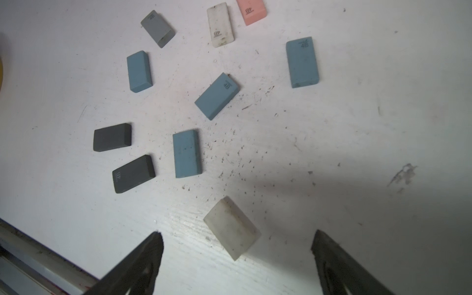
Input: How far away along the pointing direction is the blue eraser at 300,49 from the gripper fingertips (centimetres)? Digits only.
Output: 12.5
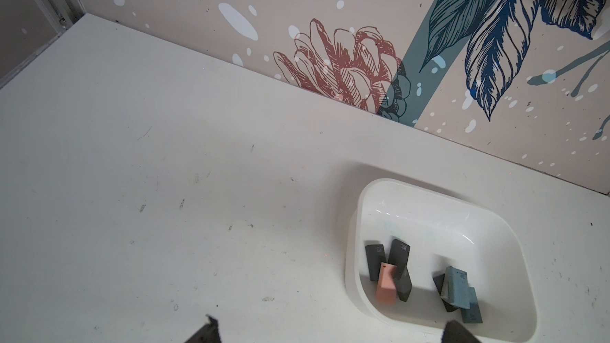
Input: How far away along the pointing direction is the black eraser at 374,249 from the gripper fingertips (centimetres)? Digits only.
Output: 19.1
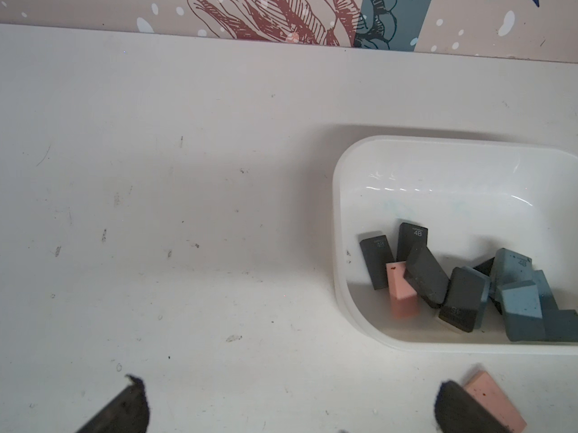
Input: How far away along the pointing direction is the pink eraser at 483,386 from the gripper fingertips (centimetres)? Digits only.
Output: 10.1
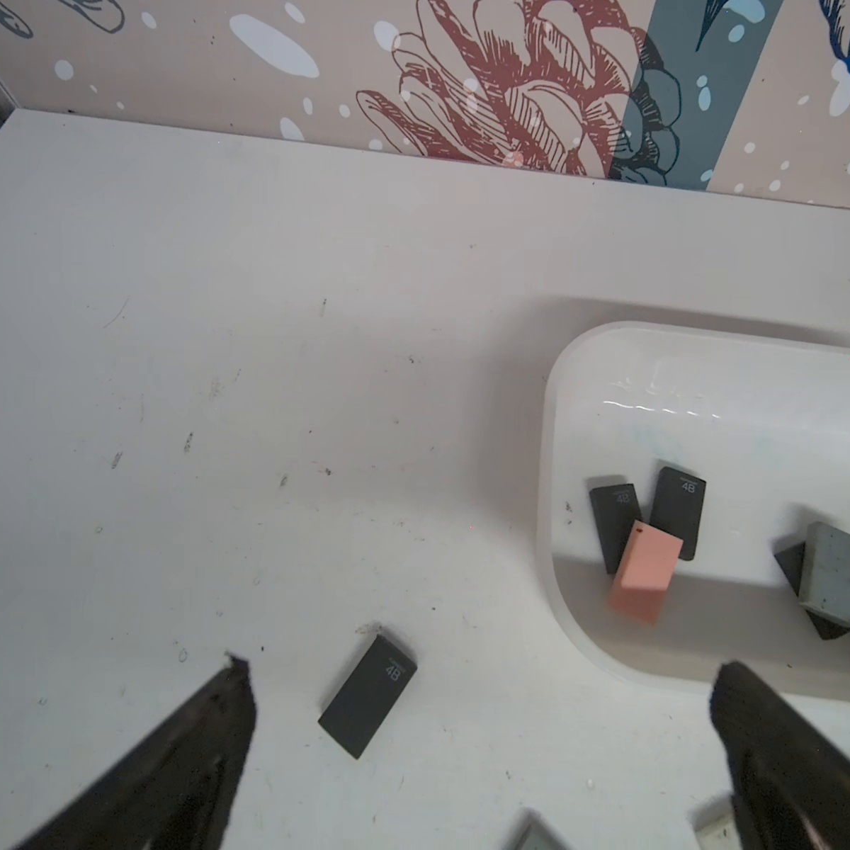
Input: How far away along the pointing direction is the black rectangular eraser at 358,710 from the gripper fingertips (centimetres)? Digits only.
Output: 8.1
